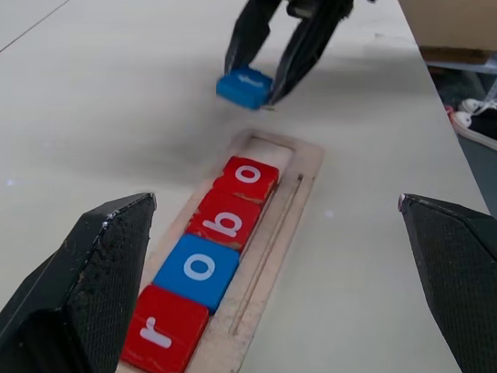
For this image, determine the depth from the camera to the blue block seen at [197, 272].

Roughly 16.0 cm.

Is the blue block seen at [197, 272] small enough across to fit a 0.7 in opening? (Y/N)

N

